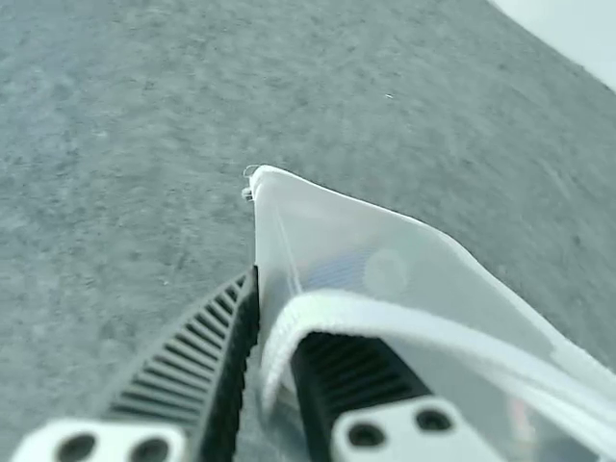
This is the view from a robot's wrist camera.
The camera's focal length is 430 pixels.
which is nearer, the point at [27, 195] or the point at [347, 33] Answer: point at [27, 195]
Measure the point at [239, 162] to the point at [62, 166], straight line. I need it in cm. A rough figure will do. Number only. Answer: 11
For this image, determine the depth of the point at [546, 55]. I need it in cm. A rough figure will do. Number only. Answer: 36
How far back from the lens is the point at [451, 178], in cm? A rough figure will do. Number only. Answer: 31
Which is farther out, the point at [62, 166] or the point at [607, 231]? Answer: point at [607, 231]
